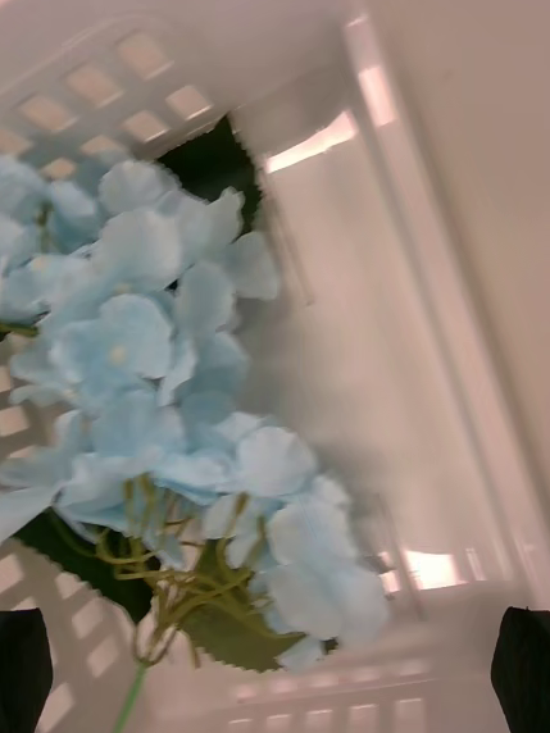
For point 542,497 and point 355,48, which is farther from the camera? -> Point 542,497
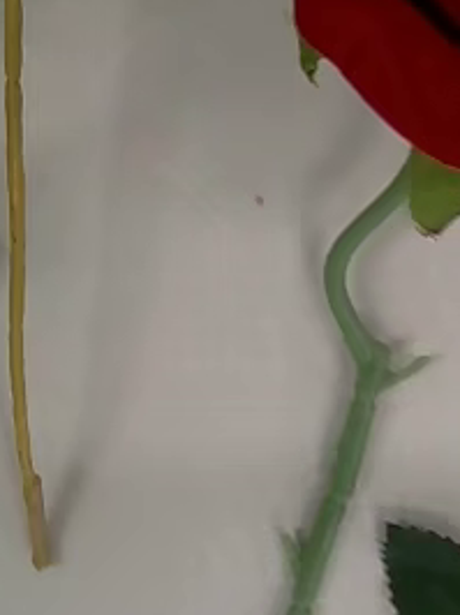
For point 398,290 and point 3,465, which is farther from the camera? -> Point 3,465
